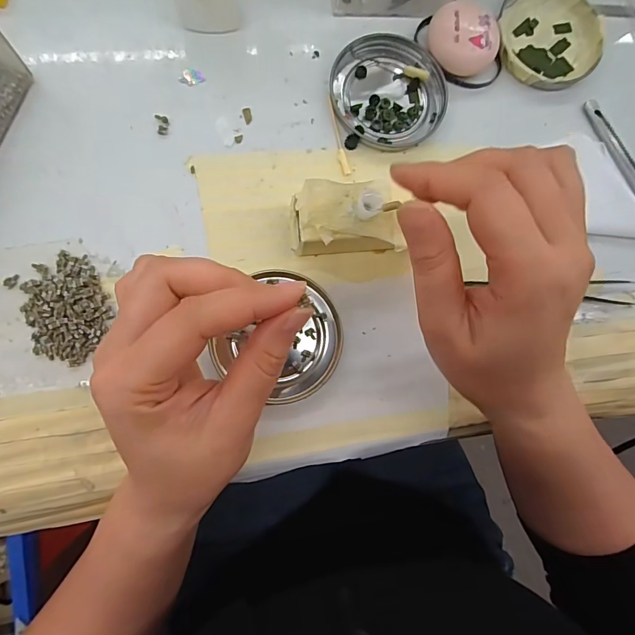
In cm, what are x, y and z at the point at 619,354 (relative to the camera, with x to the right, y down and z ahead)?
(20.3, 2.5, 27.9)

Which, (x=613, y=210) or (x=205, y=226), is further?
(x=613, y=210)

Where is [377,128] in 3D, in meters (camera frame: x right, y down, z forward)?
(0.041, -0.129, 0.286)

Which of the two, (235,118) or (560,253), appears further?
(235,118)

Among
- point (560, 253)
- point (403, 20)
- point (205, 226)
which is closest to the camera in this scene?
point (560, 253)

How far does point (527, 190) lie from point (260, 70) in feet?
0.675

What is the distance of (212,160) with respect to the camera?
27.1cm

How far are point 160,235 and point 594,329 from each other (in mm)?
294

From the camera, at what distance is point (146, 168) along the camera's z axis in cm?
26.8

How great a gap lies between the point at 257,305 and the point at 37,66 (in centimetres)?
24.1

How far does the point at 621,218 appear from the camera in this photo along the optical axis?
0.968ft

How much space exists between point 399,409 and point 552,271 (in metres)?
0.142

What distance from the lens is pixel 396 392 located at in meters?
0.268

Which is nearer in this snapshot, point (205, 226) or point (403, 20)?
point (205, 226)

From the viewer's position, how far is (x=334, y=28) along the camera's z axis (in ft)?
0.957

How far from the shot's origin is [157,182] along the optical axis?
0.876 feet

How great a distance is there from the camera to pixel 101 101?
269mm

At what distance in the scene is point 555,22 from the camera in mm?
310

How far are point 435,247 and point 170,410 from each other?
0.123 meters

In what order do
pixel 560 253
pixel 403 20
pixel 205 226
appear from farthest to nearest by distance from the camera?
pixel 403 20 > pixel 205 226 > pixel 560 253

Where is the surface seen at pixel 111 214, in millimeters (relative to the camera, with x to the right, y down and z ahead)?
(-128, -64, 263)

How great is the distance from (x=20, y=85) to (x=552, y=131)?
35.1 centimetres

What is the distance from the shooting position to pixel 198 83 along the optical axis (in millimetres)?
276
